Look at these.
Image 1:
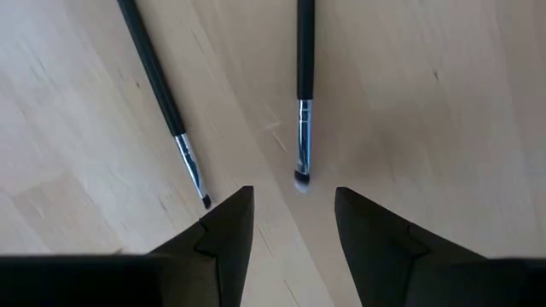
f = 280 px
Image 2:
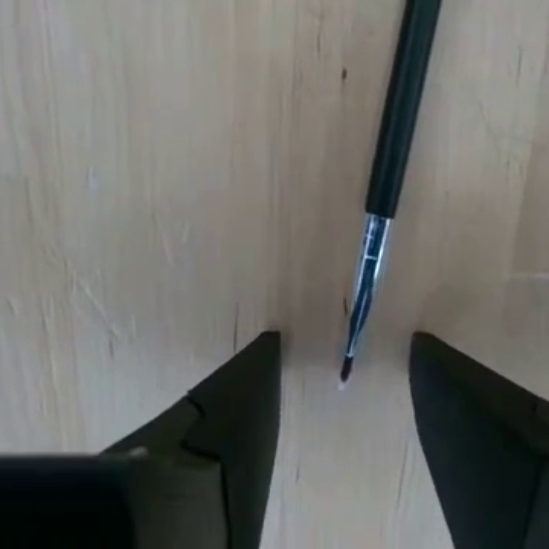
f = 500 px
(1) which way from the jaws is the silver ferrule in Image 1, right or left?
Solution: Left.
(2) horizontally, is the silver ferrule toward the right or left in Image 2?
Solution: Right.
